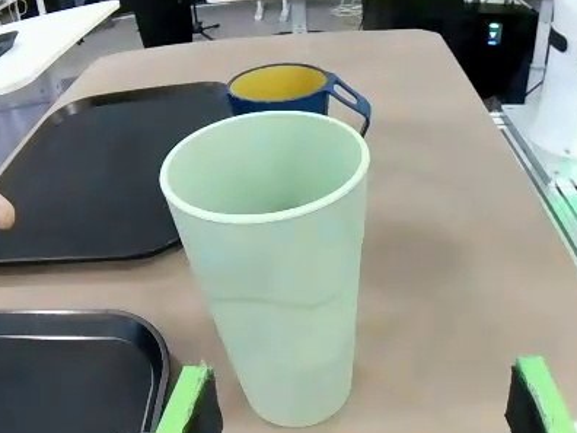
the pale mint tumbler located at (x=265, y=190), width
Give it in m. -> Something like 0.074 metres.
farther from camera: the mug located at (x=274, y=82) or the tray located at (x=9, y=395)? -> The mug is the more distant one.
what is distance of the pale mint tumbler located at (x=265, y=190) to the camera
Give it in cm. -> It's 26.4 centimetres away.
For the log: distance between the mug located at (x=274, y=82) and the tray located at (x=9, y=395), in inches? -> Around 12.4 inches.
